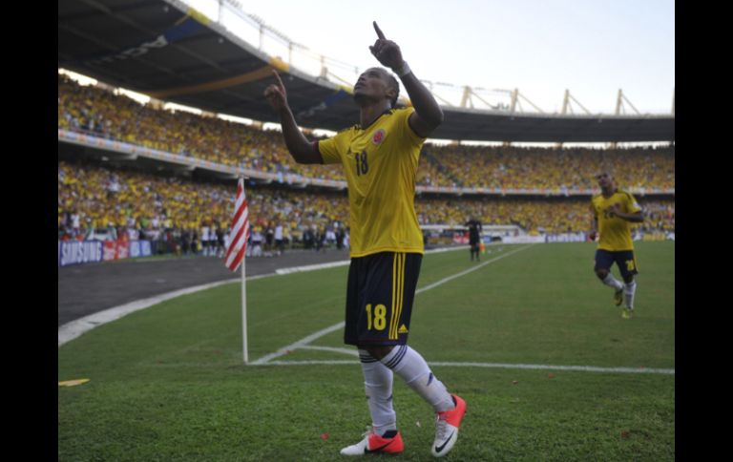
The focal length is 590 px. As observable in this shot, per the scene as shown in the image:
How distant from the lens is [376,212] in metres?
3.37

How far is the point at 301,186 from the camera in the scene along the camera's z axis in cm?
5143

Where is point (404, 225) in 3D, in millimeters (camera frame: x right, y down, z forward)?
(215, -30, 3350)

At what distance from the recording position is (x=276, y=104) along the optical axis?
4.01 metres

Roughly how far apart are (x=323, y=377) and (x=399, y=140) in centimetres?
271

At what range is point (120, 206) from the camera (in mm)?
31639

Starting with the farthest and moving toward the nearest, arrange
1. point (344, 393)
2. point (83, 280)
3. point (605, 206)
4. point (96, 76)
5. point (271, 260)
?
point (96, 76) > point (271, 260) > point (83, 280) > point (605, 206) > point (344, 393)

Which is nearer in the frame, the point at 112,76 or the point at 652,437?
the point at 652,437

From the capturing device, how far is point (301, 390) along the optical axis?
15.4 feet

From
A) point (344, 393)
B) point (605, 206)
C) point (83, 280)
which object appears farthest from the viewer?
point (83, 280)

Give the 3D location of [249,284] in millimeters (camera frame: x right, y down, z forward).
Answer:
(-3059, 1410, 15400)

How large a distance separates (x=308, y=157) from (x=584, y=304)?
7.61 m

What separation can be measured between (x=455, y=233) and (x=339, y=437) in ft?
165

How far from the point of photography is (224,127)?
46243mm

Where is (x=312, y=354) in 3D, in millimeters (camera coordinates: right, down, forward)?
(-574, 1316, 6267)

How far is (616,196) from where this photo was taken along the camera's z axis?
9.22m

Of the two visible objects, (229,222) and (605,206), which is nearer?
(605,206)

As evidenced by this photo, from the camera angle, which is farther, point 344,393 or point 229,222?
point 229,222

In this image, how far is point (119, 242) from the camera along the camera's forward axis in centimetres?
2709

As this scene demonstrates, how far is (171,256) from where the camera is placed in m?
30.1

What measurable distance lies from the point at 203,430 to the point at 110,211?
2937 centimetres

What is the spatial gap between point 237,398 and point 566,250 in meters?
28.7

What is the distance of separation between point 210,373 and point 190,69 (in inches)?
1291
